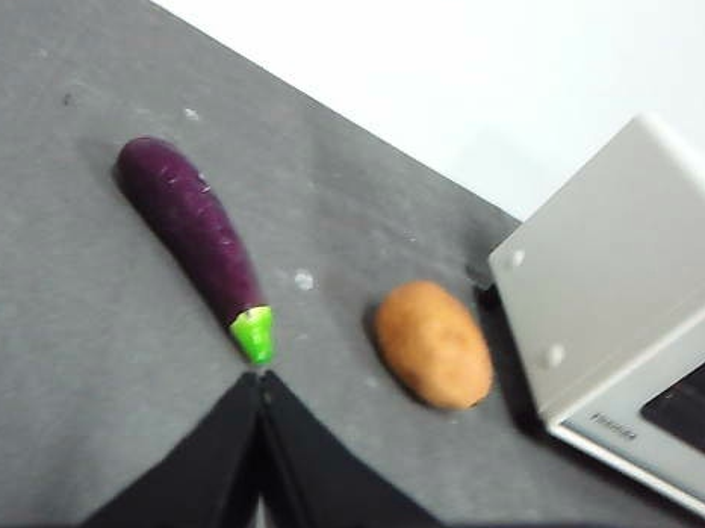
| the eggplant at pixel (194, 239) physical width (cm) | 3.9 |
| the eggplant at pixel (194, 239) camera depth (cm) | 40.5 |
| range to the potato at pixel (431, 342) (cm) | 43.5 |
